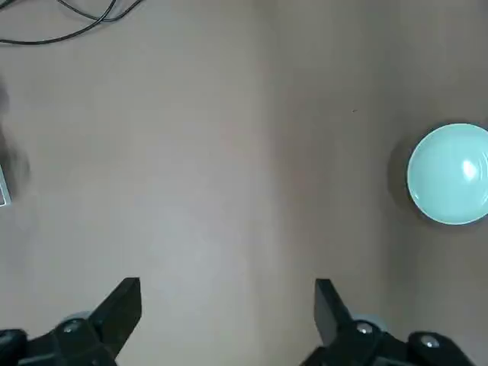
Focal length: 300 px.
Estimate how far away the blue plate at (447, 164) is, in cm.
59.7
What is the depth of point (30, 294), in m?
0.617
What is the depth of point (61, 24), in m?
0.572
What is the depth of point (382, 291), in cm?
61.8
